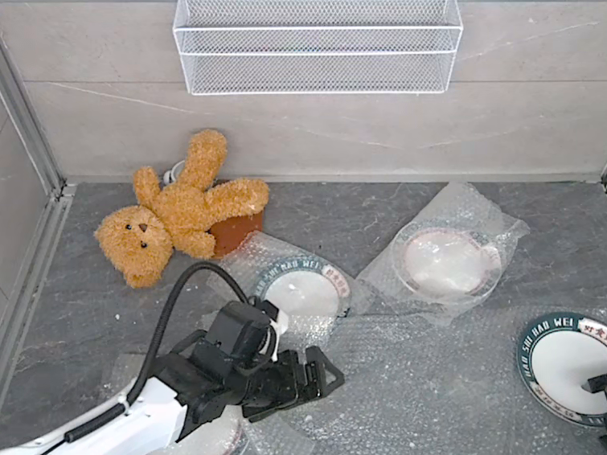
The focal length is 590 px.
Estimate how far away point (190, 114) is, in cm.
114.2
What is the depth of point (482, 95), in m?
1.098
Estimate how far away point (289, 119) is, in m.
1.154
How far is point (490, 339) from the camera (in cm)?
97.2
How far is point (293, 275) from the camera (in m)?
1.055
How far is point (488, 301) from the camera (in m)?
1.028
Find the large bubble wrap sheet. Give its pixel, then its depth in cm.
(437, 414), 90.6 cm
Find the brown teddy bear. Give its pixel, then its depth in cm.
(139, 243), 102.3 cm
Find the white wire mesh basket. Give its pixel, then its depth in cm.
(246, 47), 95.7 cm
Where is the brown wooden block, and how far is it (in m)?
(228, 233), 1.101 m
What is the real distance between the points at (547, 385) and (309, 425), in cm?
39.2
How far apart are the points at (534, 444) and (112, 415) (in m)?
0.644
